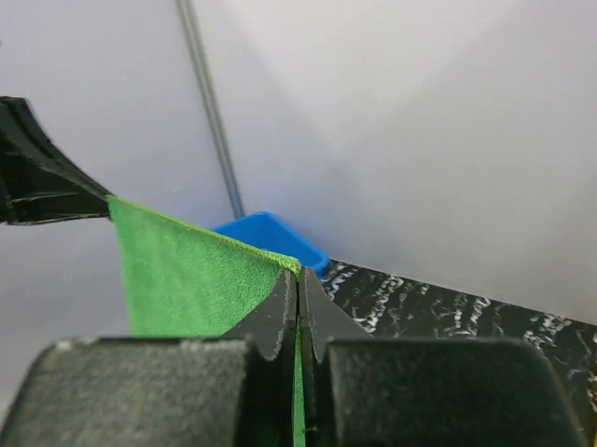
Checking: how far is point column 170, row 190 from my camera right now? -> 100.9 centimeters
Can you measure point column 316, row 46 to point column 282, row 312? -> 80.9 centimeters
what's the real distance point column 25, row 80 to point column 312, row 209 -> 70.0 centimeters
Roughly how much farther back than point column 316, row 46 is point column 312, row 209? -> 24.9 centimeters
Need depth of point column 285, row 30 from the camera. -> 81.3 centimeters
